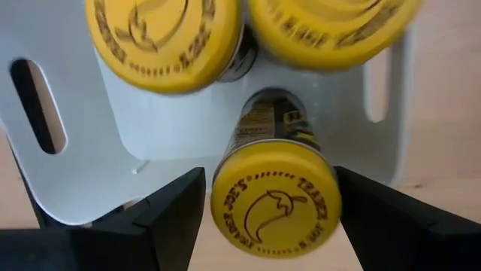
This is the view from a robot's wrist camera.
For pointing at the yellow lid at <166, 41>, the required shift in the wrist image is up.
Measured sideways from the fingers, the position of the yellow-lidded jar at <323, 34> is 1.3cm to the right.
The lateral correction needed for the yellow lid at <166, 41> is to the left.
